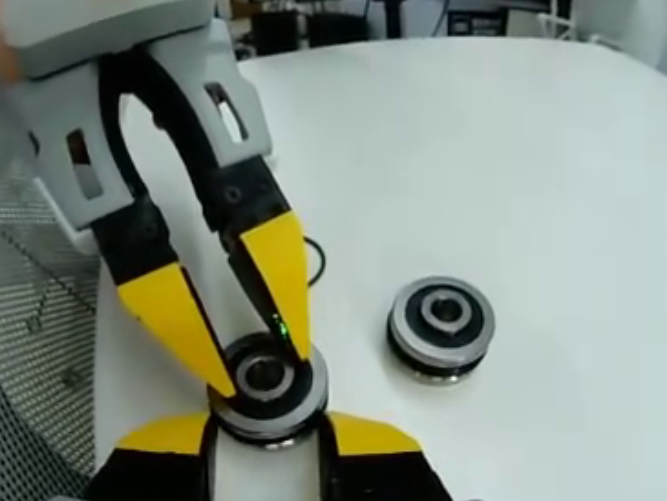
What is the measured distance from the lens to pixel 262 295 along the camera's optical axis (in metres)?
0.128

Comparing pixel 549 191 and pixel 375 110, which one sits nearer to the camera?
pixel 549 191

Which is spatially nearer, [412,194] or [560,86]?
[412,194]

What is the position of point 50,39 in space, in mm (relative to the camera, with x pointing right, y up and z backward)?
(-69, 53, -67)

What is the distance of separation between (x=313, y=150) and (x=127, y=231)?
0.641 feet

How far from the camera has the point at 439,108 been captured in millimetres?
335

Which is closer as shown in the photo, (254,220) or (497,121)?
(254,220)

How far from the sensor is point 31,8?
0.185ft

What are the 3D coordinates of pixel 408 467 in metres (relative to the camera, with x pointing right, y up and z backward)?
(0.018, -0.046, -0.073)

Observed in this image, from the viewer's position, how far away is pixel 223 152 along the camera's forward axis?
0.119m

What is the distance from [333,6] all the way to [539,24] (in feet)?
4.116

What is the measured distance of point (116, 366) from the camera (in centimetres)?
14.6

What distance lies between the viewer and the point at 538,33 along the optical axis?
1678 millimetres

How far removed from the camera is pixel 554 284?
0.578ft

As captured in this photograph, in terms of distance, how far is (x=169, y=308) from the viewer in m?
0.105

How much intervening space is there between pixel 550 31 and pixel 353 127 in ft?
6.952

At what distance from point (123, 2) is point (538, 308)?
19.9 cm

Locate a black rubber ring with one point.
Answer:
[267,388]
